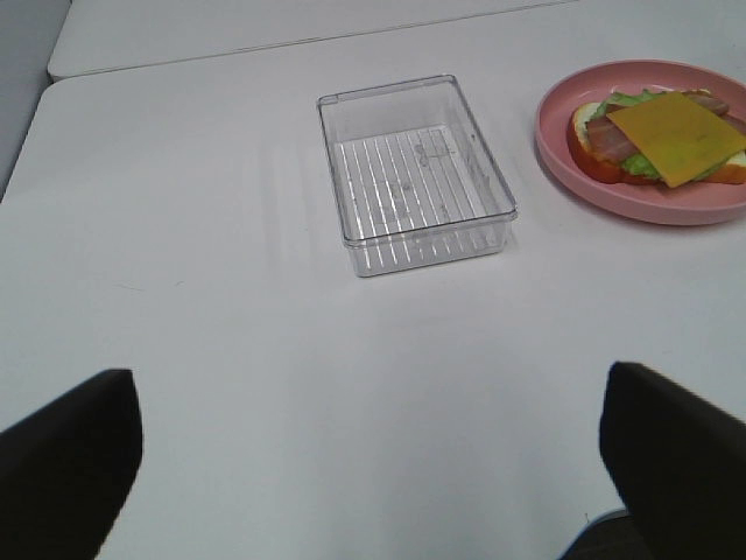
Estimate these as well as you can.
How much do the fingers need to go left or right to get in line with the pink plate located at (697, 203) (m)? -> Best guess: 0.272 m to the right.
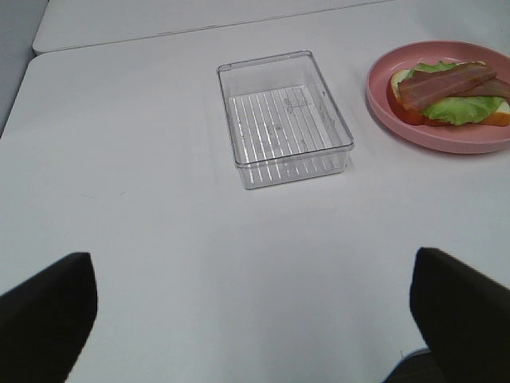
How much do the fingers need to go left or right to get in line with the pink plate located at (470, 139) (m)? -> Best guess: 0.265 m to the right.
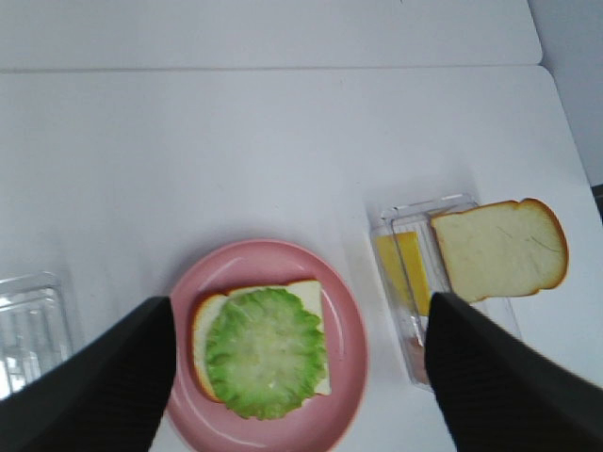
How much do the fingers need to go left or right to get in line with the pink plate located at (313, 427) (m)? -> Best guess: 0.017 m to the right.
